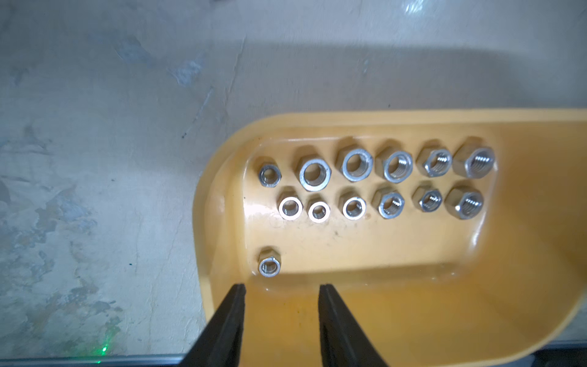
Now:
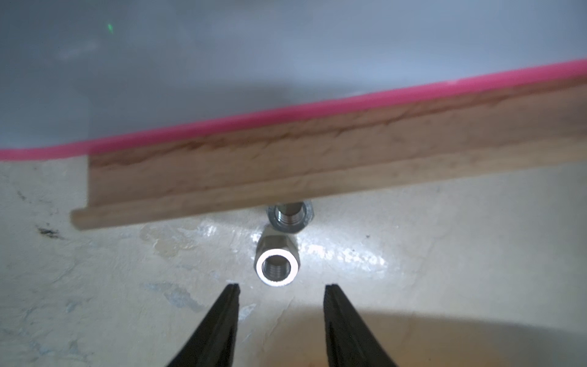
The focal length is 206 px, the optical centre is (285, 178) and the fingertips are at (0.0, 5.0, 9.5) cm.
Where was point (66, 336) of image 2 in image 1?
[18, 120]
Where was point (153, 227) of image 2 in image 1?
out of view
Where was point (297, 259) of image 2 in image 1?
out of view
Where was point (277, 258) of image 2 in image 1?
out of view
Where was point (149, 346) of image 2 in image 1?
[109, 121]
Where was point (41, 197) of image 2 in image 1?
out of view
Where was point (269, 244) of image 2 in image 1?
out of view
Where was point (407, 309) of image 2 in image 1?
[359, 40]
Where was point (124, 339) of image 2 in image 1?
[82, 116]
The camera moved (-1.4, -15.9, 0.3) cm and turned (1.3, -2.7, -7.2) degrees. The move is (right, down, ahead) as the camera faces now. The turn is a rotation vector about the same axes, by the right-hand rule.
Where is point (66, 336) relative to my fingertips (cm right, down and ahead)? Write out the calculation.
In image 1: (18, 120)
Lens distortion: small
With the camera's turn undone = (18, 120) rotated by (-1.3, 2.7, 7.2) degrees = (53, 98)
Parallax in y = 98 - 336 = -238 px
Pixels from centre = 98 - 178 = -80 px
Depth = (focal length * move down - pixels from centre * move ahead) / parallax = (206 * (-15.9) - (-80) * 0.3) / (-238) = (-3275.4 - (-24)) / (-238) = -3251.4 / (-238) = 13.7 cm
Right of the camera ≈ -14.6 cm
Down from the camera ≈ 10.0 cm
Offset = (right, down, depth) - fingertips = (-14.6, 10.0, 13.7) - (0.0, 5.0, 9.5) = (-14.6, 5.0, 4.2) cm
Between the fingers? no
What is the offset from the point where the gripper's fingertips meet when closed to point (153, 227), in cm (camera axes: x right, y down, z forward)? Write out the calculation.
In image 1: out of view, so can't triangulate
Depth by eye ≈ 12.1 cm
Right of the camera ≈ -7.7 cm
Down from the camera ≈ 2.7 cm
Offset = (right, down, depth) - fingertips = (-7.7, 2.7, 12.1) - (0.0, 5.0, 9.5) = (-7.7, -2.3, 2.6) cm
Between the fingers? no
